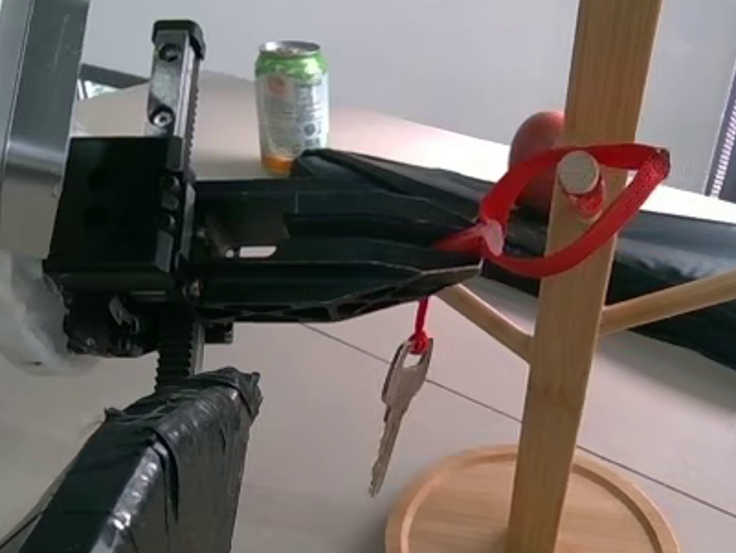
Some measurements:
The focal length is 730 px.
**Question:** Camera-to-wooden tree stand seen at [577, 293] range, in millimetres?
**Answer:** 211 millimetres

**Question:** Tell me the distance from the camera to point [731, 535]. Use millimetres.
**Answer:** 310 millimetres

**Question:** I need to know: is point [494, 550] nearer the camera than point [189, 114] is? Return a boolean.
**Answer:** False

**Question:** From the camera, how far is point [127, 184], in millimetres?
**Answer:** 173 millimetres

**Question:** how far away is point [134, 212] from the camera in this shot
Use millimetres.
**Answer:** 171 millimetres

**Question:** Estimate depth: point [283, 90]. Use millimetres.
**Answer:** 669 millimetres

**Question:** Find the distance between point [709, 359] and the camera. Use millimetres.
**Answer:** 455 millimetres

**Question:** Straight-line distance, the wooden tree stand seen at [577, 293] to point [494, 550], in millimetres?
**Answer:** 132 millimetres

